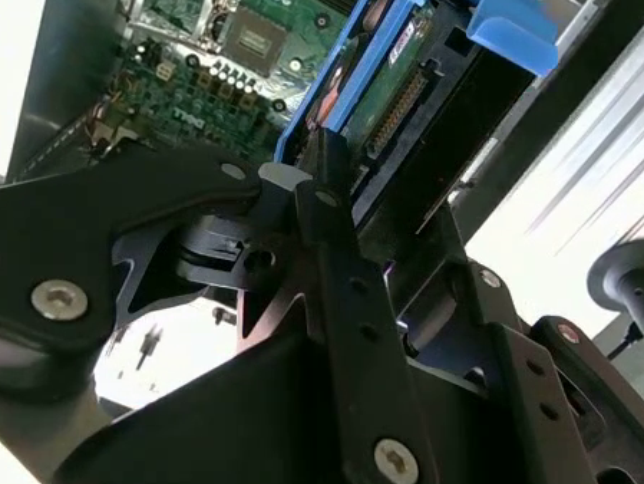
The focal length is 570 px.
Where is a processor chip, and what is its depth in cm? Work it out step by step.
Location: (253, 43)
Endpoints: (230, 30), (278, 54)
Apparent size = √((278 − 230)² + (54 − 30)²) = 54 px
True size ≈ 4.0 cm
Distance from the camera = focal length × true size / apparent size = 570 × 4.0 / 54 = 42.2 cm
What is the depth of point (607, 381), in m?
0.104
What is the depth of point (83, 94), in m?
0.418
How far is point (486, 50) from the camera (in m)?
0.122
